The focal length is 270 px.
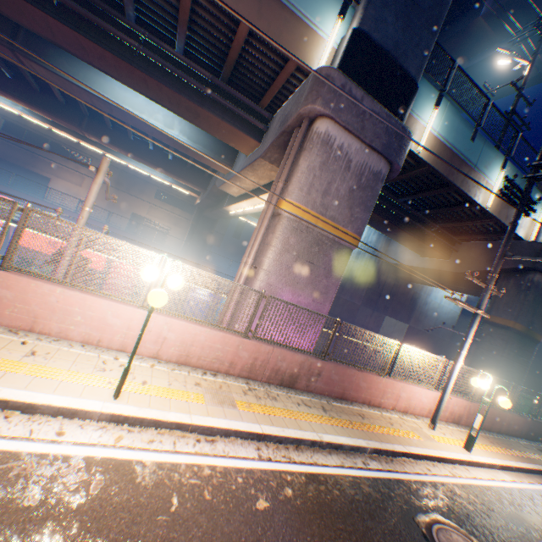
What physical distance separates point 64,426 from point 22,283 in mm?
2889

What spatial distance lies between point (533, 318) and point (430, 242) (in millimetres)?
6268

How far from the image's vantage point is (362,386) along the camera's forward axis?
8430 mm

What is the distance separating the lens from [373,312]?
74.8 feet

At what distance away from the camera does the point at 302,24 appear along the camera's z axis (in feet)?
27.8

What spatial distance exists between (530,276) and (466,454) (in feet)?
35.8

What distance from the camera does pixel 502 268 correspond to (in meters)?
14.6

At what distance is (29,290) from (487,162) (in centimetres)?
1692

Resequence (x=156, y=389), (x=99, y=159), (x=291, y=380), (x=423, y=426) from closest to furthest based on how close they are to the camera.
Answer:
(x=156, y=389), (x=291, y=380), (x=423, y=426), (x=99, y=159)

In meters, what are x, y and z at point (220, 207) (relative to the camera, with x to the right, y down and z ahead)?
(-4.68, -5.86, 25.17)

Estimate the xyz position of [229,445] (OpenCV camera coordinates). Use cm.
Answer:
(-70, 298, 462)

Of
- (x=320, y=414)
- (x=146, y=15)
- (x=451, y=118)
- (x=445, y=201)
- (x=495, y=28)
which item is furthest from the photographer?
(x=495, y=28)

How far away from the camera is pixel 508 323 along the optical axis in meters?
13.9

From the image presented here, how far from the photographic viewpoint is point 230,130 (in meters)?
11.8

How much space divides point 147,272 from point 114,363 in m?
2.21

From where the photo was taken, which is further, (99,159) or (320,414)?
(99,159)

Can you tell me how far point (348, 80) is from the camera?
8383 mm

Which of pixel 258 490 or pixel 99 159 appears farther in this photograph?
pixel 99 159

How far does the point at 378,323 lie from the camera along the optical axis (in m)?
23.2

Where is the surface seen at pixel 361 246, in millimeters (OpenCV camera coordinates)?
(7103, -1901, 21344)

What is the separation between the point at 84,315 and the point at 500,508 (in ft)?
33.0

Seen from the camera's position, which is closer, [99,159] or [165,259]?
[165,259]

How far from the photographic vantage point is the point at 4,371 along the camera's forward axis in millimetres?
3973
